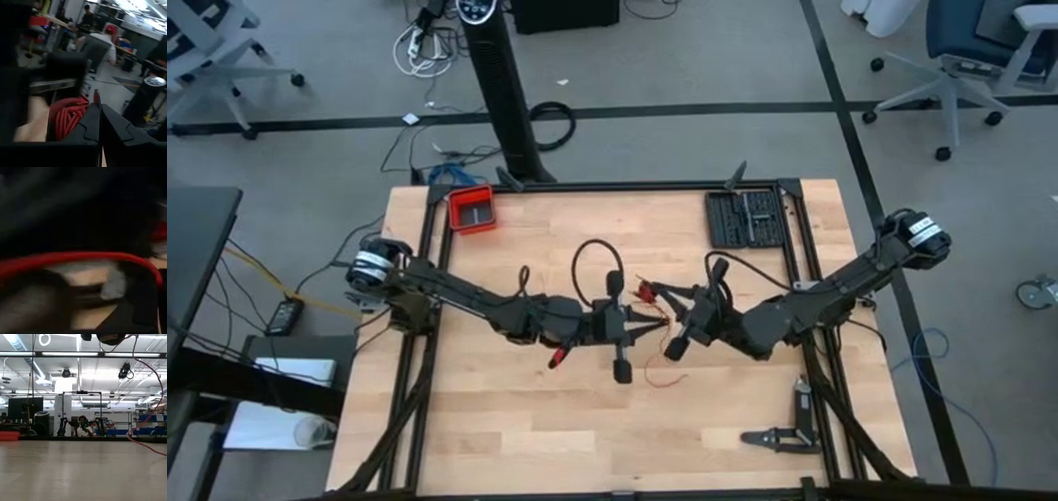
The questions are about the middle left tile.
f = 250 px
### how much behind the surface at (17, 230) is the surface at (40, 171)
[mm] Number only.
21

### How far is it from the surface at (90, 181) over to the surface at (40, 171) (mm)? Number only.
25

### From this vantage point, how far off is the surface at (26, 201) (mm)? Number only.
100

